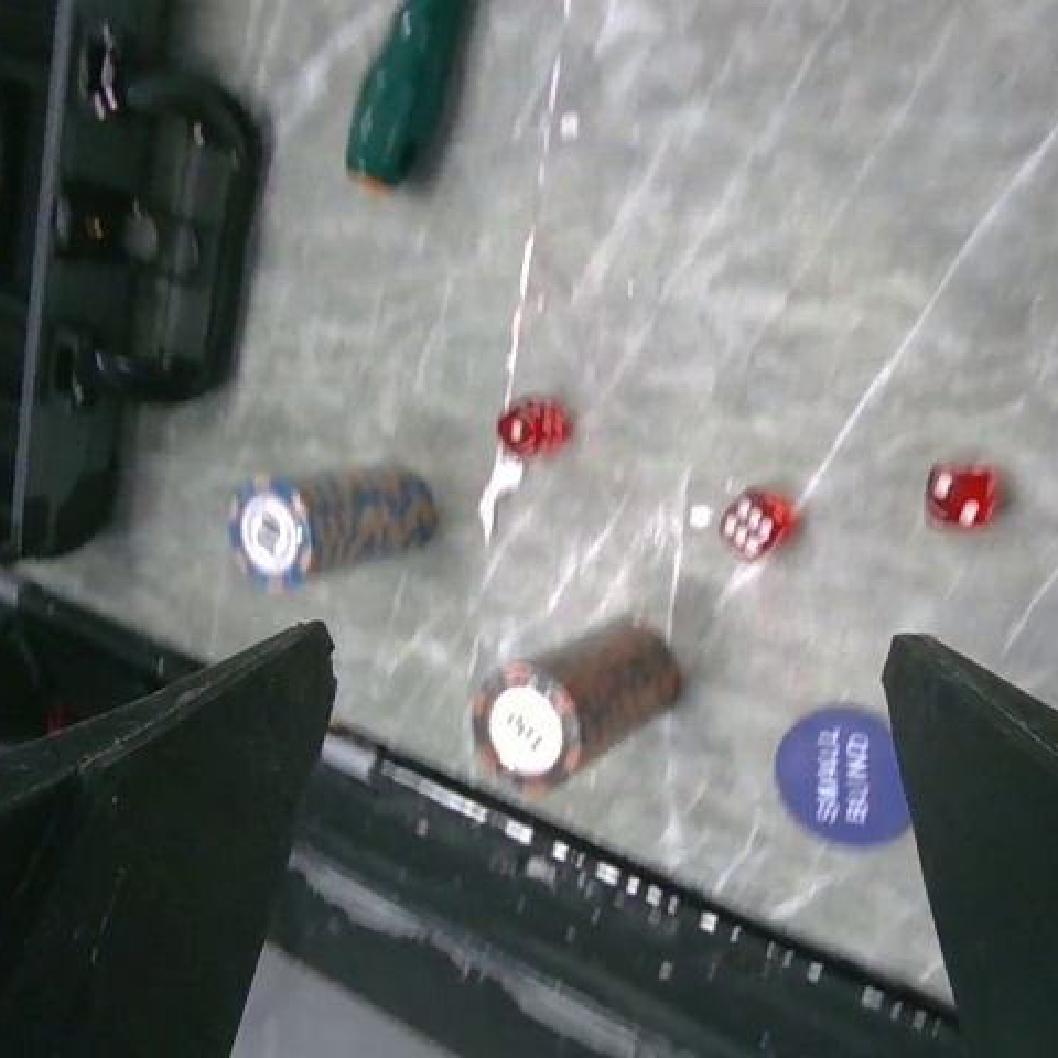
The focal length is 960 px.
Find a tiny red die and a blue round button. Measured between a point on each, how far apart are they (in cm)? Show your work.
Tiny red die: at (964, 486), depth ~ 27.5 cm
Blue round button: at (834, 761), depth ~ 31.7 cm
Gap across the image ~ 9.4 cm
Depth gap = 31.7 - 27.5 = 4.2 cm
Straight-line distance = sqrt(gap across the image**2 + depth gap**2) = sqrt(9.4**2 + 4.2**2) = 10.3 cm
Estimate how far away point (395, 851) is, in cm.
41.4
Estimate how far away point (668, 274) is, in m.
0.32
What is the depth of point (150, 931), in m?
0.10
